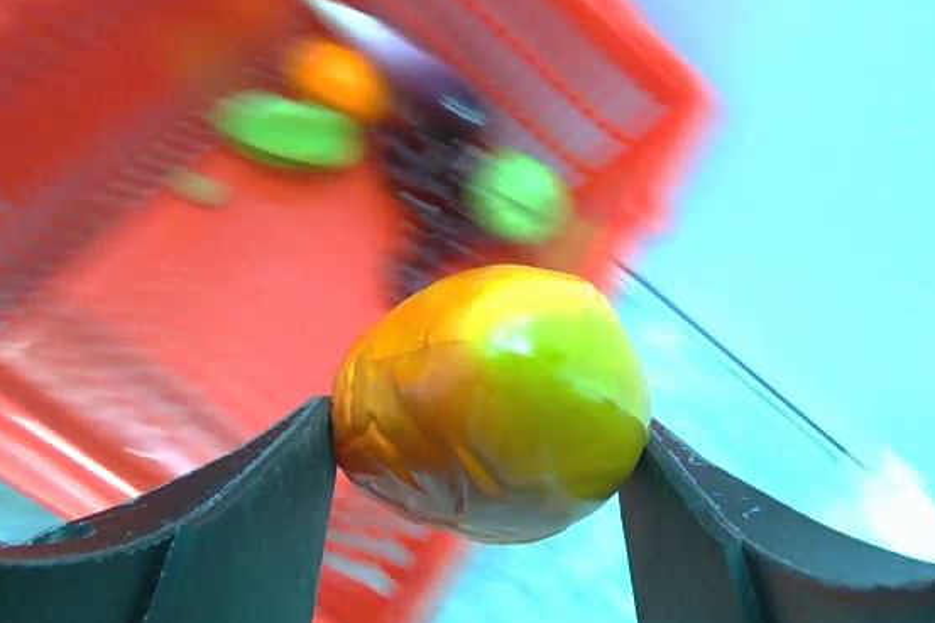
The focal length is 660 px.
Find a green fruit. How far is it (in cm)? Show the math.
Position in the image: (284, 132)
Edges: (211, 114), (364, 152)
Size in the image = √((364 - 211)² + (152 - 114)²) = 158 px
Physical size ≈ 12.6 cm
Distance from the camera = focal length × physical size / size in the image = 660 × 12.6 / 158 = 52.6 cm
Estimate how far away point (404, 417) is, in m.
0.123
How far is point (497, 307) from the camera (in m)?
0.122
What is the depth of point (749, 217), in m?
0.591
